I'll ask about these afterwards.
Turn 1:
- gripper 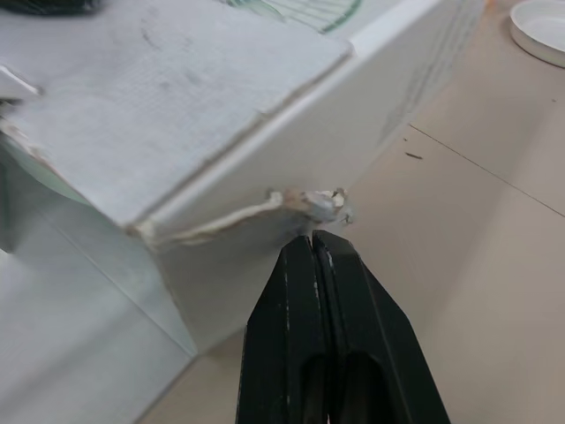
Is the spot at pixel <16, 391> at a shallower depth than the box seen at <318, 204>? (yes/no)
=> no
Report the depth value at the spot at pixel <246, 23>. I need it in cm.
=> ~10.0 cm
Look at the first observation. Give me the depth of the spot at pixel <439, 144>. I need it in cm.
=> ~21.0 cm
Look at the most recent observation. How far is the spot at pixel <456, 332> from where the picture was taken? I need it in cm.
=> ~14.1 cm
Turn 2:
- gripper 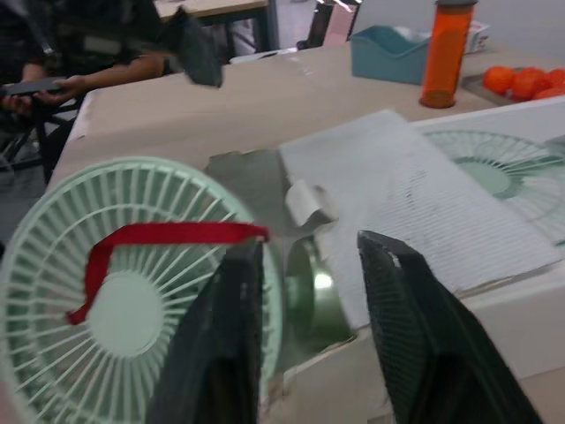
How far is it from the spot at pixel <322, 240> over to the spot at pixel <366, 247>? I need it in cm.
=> ~6.6 cm
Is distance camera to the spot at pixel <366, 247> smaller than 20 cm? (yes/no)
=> yes
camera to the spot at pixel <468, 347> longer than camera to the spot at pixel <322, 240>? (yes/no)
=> no
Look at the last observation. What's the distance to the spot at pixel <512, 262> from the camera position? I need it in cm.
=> ~13.7 cm
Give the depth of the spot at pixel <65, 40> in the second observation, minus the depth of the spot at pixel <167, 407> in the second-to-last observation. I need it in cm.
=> 6.2 cm
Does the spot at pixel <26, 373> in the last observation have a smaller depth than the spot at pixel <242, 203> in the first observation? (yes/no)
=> no
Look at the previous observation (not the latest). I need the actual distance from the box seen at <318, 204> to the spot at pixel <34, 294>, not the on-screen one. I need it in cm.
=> ~12.3 cm
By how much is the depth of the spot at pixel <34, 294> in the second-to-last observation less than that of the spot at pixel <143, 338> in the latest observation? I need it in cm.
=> 2.5 cm
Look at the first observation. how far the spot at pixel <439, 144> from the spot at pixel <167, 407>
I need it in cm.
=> ~19.7 cm
